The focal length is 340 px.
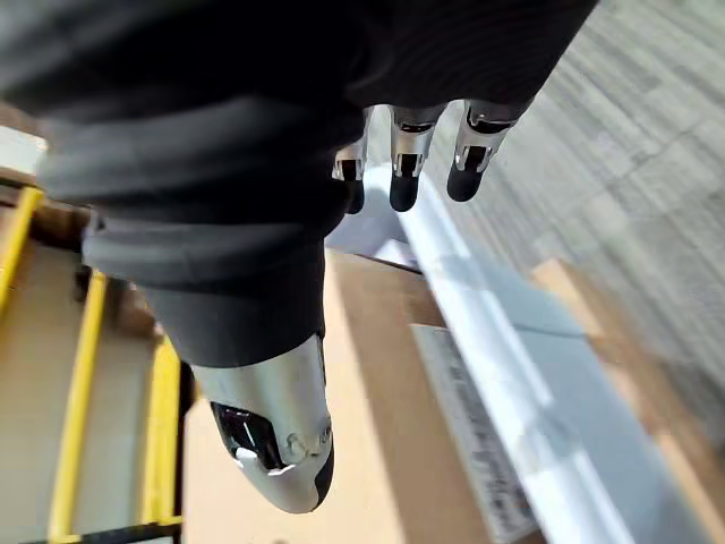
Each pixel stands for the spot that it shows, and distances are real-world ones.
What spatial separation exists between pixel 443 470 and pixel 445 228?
5.66 inches

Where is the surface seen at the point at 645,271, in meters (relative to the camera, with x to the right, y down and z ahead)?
(0.454, -0.019, 0.536)

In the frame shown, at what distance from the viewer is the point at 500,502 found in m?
0.162

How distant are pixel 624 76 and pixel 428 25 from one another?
0.799 meters

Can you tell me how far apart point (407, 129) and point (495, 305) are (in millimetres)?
114

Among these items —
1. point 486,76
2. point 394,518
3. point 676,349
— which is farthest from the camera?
point 676,349

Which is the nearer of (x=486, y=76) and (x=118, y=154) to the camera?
(x=118, y=154)

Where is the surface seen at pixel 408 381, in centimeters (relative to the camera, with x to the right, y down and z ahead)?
(2.9, 5.3, 18.4)

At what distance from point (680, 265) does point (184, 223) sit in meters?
0.679

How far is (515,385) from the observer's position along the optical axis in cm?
16.7

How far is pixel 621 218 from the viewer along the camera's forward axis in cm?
57.5

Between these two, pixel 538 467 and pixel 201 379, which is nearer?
pixel 201 379

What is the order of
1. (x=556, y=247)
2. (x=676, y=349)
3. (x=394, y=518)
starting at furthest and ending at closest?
(x=556, y=247) > (x=676, y=349) > (x=394, y=518)

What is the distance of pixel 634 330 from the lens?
20.48 inches

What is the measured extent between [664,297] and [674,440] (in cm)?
25.7

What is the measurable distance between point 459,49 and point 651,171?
690mm

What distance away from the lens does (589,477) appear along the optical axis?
0.150 metres

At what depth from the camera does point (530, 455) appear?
15.3 cm

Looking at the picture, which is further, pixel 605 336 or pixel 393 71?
pixel 605 336

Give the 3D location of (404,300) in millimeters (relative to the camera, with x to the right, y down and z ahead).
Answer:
(33, 11, 221)

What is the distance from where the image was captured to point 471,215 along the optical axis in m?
0.821

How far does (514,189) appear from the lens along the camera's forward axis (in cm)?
74.4

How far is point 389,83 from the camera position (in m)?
0.064
